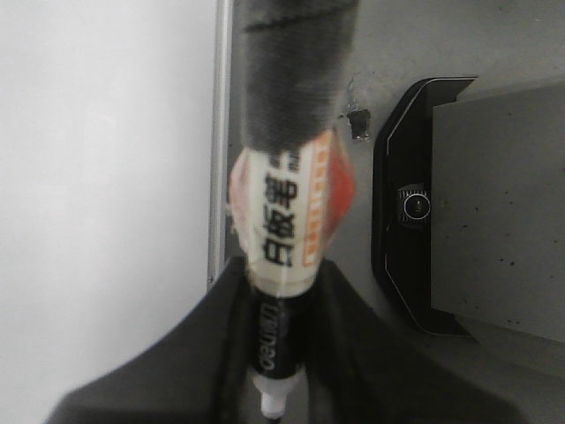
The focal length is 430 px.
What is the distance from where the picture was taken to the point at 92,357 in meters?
0.279

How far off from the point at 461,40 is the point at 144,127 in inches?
36.70

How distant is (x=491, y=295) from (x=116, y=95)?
0.572 meters

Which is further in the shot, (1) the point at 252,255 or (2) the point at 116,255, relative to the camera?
(2) the point at 116,255

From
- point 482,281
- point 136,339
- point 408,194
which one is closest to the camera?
point 136,339

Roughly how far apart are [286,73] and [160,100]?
0.269 metres

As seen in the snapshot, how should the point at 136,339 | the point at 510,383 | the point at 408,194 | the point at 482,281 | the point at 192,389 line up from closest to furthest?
the point at 192,389 → the point at 136,339 → the point at 482,281 → the point at 408,194 → the point at 510,383

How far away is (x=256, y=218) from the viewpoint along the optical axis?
0.088 m

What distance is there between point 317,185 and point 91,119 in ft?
0.774

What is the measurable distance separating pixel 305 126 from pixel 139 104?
0.257 metres

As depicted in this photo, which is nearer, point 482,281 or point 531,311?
point 531,311

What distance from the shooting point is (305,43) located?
0.221 feet

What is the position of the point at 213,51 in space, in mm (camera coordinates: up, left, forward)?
(117, 58, 362)

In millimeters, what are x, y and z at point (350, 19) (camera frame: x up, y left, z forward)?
(28, -11, 70)

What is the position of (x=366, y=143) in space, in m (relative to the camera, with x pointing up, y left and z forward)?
(0.117, -0.200, 1.039)

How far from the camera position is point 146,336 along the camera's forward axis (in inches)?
12.27

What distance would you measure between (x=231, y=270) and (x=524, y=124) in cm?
57.0

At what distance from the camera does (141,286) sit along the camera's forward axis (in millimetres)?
308

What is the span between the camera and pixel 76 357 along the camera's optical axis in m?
0.271

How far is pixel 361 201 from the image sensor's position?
1039mm

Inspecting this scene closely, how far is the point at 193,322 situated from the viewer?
8.6 centimetres

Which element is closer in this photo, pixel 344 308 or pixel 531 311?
pixel 344 308

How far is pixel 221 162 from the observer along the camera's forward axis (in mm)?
365
